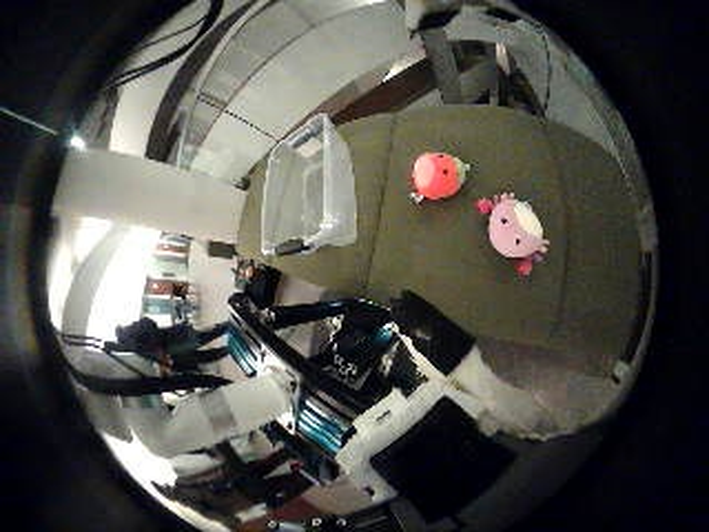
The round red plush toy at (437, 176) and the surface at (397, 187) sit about 17 centimeters from each other.
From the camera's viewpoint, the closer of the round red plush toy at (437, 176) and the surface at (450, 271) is the round red plush toy at (437, 176).
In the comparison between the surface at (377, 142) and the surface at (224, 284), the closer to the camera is the surface at (377, 142).
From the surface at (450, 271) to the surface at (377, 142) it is 52 centimeters.
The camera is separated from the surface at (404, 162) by 48 centimeters.
